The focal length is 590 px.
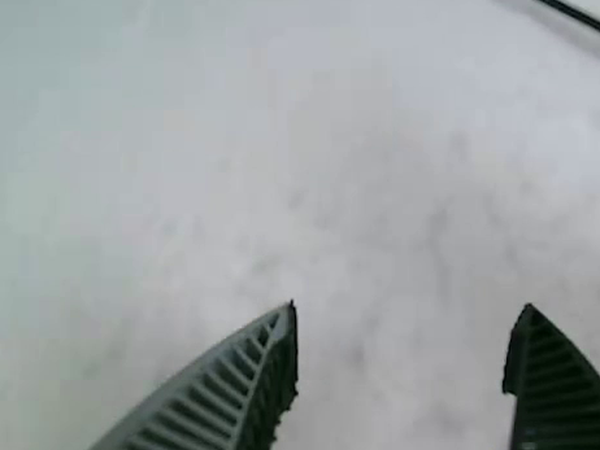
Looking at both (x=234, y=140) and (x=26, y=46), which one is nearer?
(x=234, y=140)

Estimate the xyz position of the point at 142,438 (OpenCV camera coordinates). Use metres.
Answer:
(-0.023, 0.032, 0.090)

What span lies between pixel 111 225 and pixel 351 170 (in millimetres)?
108

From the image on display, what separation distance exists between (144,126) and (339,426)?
17.5cm

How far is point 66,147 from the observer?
0.295 m

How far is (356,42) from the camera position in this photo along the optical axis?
0.955 ft

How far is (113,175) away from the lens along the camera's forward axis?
0.909 ft

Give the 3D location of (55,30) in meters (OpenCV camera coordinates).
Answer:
(-0.144, -0.115, 0.352)

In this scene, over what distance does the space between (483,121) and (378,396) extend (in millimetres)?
125

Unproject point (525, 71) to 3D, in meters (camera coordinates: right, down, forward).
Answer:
(0.100, -0.068, 0.256)

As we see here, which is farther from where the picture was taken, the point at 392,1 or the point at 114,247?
the point at 392,1

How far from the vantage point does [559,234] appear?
211 mm

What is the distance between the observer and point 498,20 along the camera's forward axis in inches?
10.89

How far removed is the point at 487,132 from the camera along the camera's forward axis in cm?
24.3

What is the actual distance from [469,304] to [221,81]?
0.169 metres

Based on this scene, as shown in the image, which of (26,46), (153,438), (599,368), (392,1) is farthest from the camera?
(26,46)

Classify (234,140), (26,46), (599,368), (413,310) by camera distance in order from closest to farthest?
(599,368) → (413,310) → (234,140) → (26,46)

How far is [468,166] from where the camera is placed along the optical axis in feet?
0.773

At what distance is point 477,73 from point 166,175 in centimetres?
14.9

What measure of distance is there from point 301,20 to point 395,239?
14.6cm

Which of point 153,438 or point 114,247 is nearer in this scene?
point 153,438

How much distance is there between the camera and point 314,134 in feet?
0.865

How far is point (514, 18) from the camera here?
0.902 feet
